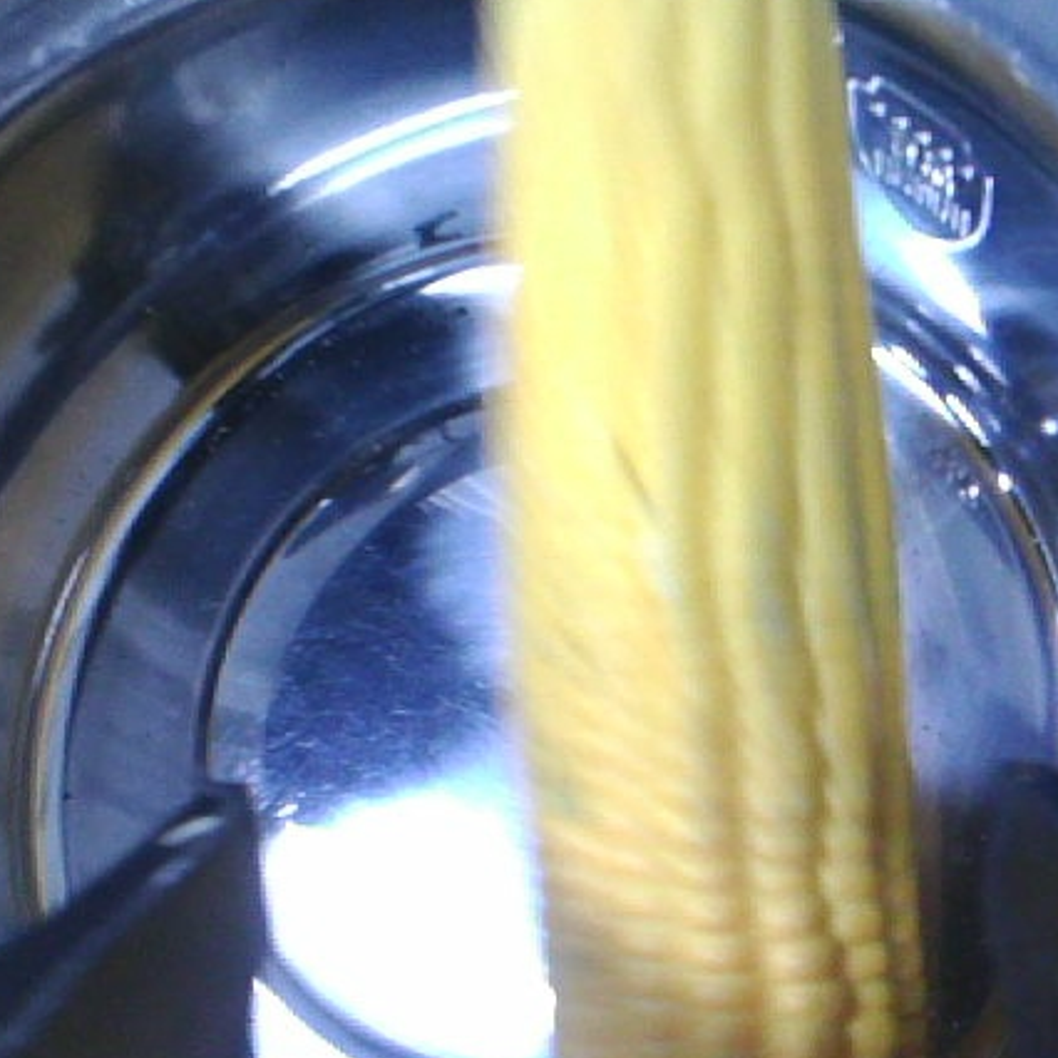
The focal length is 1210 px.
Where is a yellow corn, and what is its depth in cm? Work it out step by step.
Position in the image: (689, 415)
Edges: (513, 569), (892, 545)
Size in the image = √((892 - 513)² + (569 - 545)²) = 380 px
Physical size ≈ 3.7 cm
Depth = focal length · physical size / size in the image = 1210 · 3.7 / 380 = 11.8 cm
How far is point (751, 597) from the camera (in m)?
0.111
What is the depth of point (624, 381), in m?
0.113
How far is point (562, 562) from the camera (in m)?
0.115
